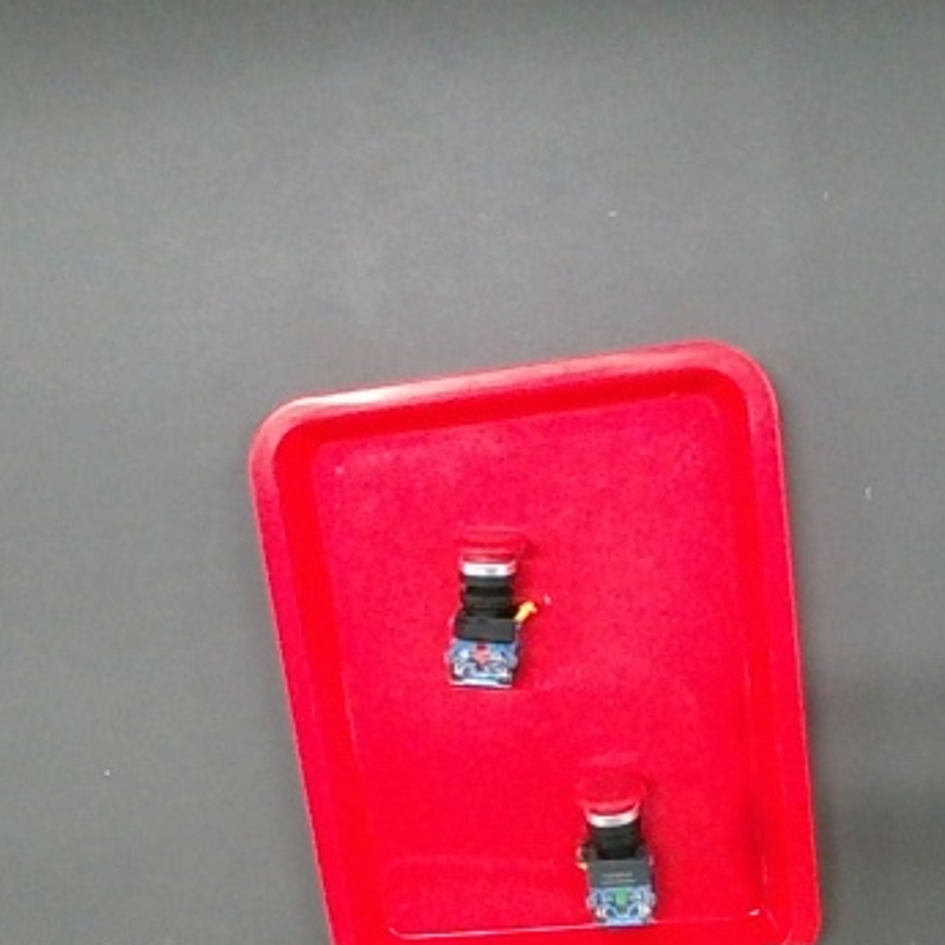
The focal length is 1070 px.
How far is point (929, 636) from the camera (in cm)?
54.4
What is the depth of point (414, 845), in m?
0.599
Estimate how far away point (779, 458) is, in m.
0.509
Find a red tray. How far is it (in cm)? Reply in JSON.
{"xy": [634, 464], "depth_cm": 54.3}
